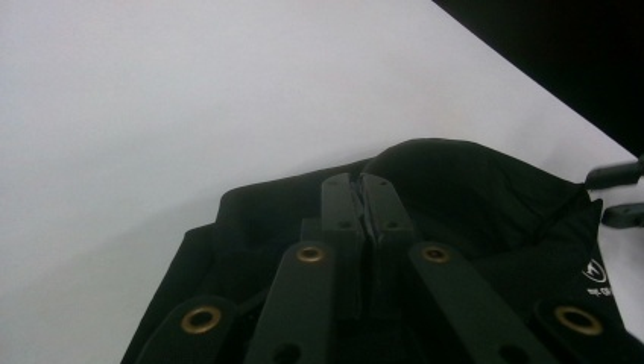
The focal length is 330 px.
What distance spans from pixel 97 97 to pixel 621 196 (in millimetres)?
491

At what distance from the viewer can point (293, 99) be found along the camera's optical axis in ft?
0.844

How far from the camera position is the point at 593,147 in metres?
0.407

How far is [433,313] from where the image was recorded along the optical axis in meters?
0.061

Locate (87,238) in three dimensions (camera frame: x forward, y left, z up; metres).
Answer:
(0.149, 0.107, -0.026)

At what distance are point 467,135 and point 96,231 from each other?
0.302 metres

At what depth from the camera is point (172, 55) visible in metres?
0.238

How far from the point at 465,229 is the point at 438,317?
0.617 feet

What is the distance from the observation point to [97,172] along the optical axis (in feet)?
0.553

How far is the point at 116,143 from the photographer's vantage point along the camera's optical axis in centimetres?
18.2

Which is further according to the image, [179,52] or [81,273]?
[179,52]

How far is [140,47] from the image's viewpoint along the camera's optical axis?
0.759 ft

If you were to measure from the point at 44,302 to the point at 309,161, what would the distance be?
0.152 m

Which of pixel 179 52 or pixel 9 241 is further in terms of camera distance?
pixel 179 52

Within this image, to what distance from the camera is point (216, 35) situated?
270 mm

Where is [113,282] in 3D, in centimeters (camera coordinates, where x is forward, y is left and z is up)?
(14.3, 9.1, -4.4)

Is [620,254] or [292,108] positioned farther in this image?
[620,254]
